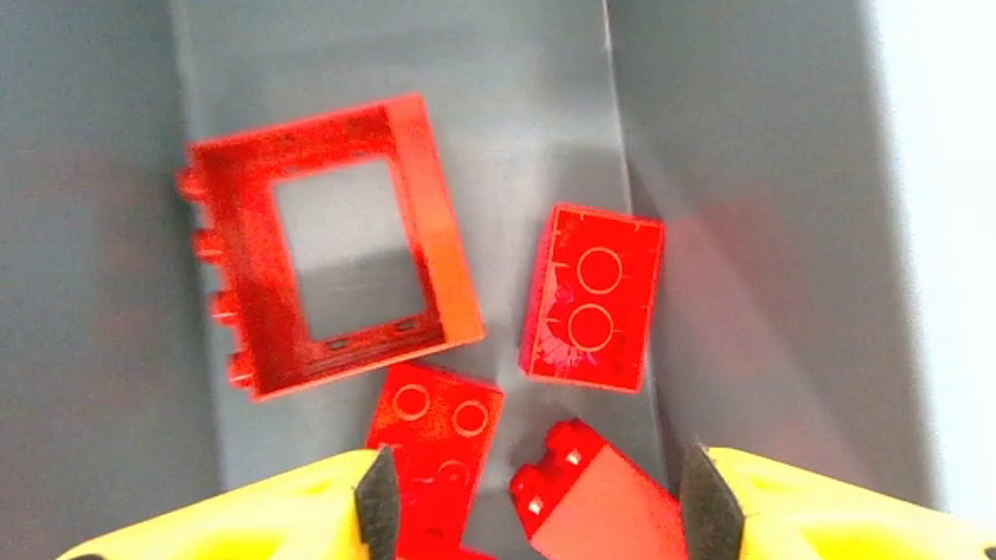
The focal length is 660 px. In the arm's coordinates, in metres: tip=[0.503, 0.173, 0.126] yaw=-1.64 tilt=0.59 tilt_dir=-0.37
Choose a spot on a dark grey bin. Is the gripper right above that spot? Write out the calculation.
Dark grey bin: pixel (738, 166)
Spot straight below the gripper: (476, 399)
Gap right in the image ≈ 0.051 m
Gap up in the image ≈ 0.054 m
Image right, in the arm's axes = (cos(yaw), sin(yaw)) = (cos(-1.64), sin(-1.64)) = (-0.069, -0.998)
Image up, in the arm's axes = (-sin(yaw), cos(yaw)) = (0.998, -0.069)
Move = gap right × image right + gap up × image up = 0.051 × (-0.069, -0.998) + 0.054 × (0.998, -0.069) = (0.050, -0.055) m
New position = tip + move = (0.503, 0.173) + (0.050, -0.055) = (0.553, 0.118) m
Distance to move = √(0.050² + (-0.055)²) = 0.074 m
Lined up (within 0.02 m)? 0.074 ≥ 0.02, so no
